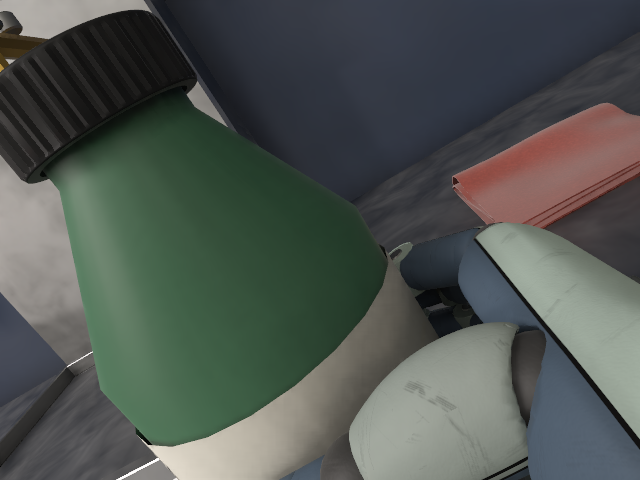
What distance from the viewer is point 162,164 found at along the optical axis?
102 millimetres

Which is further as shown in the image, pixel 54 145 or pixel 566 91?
pixel 566 91

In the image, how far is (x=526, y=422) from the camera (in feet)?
0.24

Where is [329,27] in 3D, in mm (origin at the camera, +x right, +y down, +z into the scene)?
(12, -271, 594)

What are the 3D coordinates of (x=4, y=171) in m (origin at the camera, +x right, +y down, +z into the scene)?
(-0.391, -0.085, 0.578)

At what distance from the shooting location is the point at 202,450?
102 millimetres

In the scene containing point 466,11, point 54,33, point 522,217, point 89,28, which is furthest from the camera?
point 466,11

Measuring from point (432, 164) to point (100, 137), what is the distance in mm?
539

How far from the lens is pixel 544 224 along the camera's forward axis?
319 mm

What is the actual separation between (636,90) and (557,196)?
0.20m

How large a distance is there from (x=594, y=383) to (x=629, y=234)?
24.9 centimetres

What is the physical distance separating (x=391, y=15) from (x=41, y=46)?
57.4 cm

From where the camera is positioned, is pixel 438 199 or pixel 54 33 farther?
pixel 54 33

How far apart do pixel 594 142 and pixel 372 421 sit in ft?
1.24

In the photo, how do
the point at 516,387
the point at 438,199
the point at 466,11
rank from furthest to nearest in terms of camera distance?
the point at 466,11 → the point at 438,199 → the point at 516,387

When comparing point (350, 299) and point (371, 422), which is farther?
point (350, 299)

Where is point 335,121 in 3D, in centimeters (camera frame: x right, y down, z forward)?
(2.1, -16.1, 63.3)

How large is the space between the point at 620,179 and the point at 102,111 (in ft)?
1.08

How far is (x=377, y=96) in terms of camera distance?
622 millimetres

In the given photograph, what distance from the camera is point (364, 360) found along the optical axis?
10.5cm

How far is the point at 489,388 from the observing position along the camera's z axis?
7.2 cm

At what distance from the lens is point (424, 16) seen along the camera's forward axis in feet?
1.93

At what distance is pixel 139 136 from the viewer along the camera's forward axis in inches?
4.06
